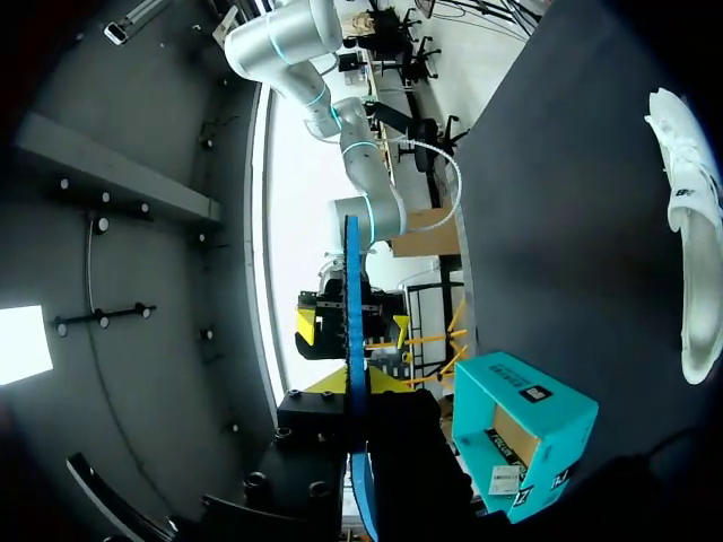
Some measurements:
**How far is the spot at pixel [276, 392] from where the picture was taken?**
Somewhere near 282.5 cm.

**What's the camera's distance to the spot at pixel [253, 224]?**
That's 286.3 cm.

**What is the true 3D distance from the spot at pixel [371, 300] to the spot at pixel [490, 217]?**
Around 50.4 cm, point to point.

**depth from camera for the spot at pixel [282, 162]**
It's roughly 320.6 cm from the lens.

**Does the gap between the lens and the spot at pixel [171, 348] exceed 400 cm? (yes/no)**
no

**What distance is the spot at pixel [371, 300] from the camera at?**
It's 32.0 cm away.

